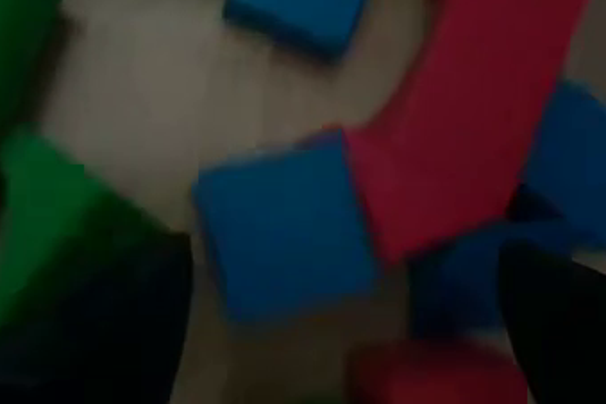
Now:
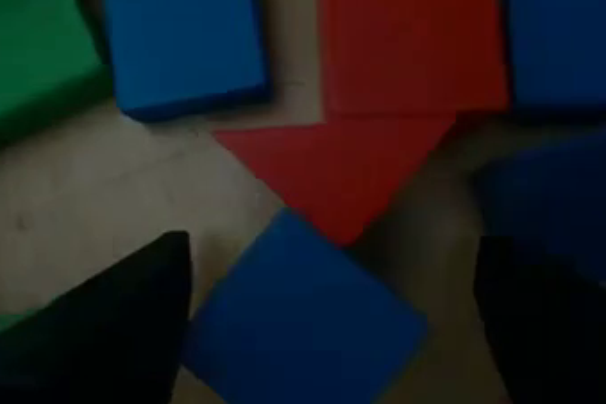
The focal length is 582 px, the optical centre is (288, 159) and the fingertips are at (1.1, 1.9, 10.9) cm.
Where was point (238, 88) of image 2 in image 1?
[322, 36]
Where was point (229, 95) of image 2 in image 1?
[308, 37]
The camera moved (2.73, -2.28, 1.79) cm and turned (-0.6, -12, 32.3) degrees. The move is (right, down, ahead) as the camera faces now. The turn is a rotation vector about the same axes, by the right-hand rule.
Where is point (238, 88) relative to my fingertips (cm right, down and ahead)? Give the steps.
Same point in image 1: (322, 36)
Lens distortion: small
Without the rotation = (322, 36) rotated by (0.6, 12, -32.3) degrees = (365, -6)
Disparity in x = 365 - 238 = 127 px
Pixels from centre = 365 - 288 = 77 px
Depth = (focal length · move right - pixels from centre · move ahead) / disparity = (582 · 2.73 - 77 · 1.79) / 127 = (1588.86 - 137.83) / 127 = 1451.03 / 127 = 11.4 cm
Right of the camera = (x - centre x) · depth / focal length = (238 - 288) · 11.4 / 582 = -1.0 cm
Down from the camera = (y - centre y) · depth / focal length = (88 - 159) · 11.4 / 582 = -1.4 cm
Offset = (right, down, depth) - fingertips = (-1.0, -1.4, 11.4) - (1.1, 1.9, 10.9) = (-2.1, -3.3, 0.5) cm
Between the fingers? no
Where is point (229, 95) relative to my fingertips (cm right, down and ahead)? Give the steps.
Same point in image 1: (308, 37)
Lens distortion: small
Without the rotation = (308, 37) rotated by (0.6, 12, -32.3) degrees = (354, 3)
Disparity in x = 354 - 229 = 125 px
Pixels from centre = 354 - 288 = 66 px
Depth = (focal length · move right - pixels from centre · move ahead) / disparity = (582 · 2.73 - 66 · 1.79) / 125 = (1588.86 - 118.14) / 125 = 1470.72 / 125 = 11.8 cm
Right of the camera = (x - centre x) · depth / focal length = (229 - 288) · 11.8 / 582 = -1.2 cm
Down from the camera = (y - centre y) · depth / focal length = (95 - 159) · 11.8 / 582 = -1.3 cm
Offset = (right, down, depth) - fingertips = (-1.2, -1.3, 11.8) - (1.1, 1.9, 10.9) = (-2.3, -3.2, 0.9) cm
Between the fingers? no
